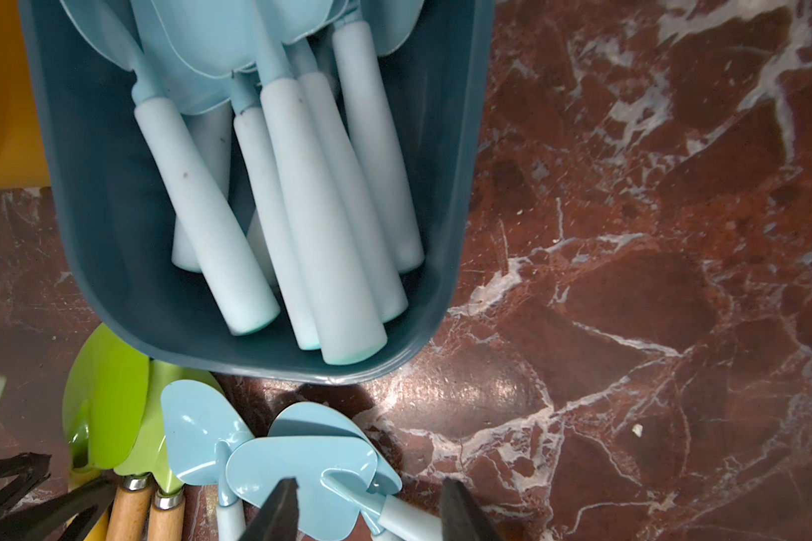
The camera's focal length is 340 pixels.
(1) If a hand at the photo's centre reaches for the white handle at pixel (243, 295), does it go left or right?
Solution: left
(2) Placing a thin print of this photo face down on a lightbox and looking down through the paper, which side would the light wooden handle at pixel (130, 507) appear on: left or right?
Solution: right
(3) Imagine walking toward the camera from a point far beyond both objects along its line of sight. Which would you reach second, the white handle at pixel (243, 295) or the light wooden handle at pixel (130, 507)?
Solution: the white handle
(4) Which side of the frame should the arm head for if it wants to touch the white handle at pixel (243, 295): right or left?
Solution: left
